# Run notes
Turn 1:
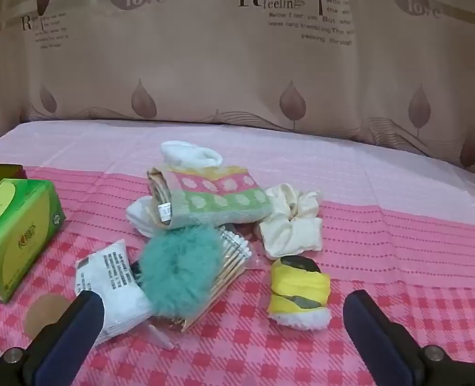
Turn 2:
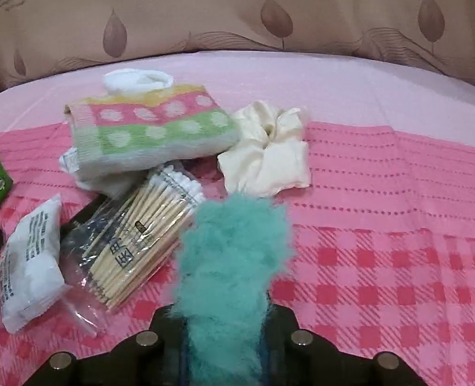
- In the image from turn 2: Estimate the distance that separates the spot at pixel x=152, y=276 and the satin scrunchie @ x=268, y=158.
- 0.108 metres
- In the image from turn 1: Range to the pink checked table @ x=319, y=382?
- 0.170 metres
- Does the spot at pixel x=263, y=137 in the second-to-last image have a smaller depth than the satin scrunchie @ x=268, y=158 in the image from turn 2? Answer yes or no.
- no
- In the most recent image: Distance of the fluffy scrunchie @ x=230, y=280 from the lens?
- 0.101 metres
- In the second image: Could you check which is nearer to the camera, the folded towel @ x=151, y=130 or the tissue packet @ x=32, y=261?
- the tissue packet
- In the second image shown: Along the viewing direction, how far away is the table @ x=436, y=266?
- 0.154 metres
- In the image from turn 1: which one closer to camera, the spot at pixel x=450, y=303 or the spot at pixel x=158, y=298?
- the spot at pixel x=158, y=298
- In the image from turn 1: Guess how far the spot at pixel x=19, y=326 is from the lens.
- 0.180 metres
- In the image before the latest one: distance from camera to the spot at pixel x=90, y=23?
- 0.456 metres
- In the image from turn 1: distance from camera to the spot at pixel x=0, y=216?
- 0.208 metres
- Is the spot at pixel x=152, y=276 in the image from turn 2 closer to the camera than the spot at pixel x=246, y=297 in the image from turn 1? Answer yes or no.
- yes
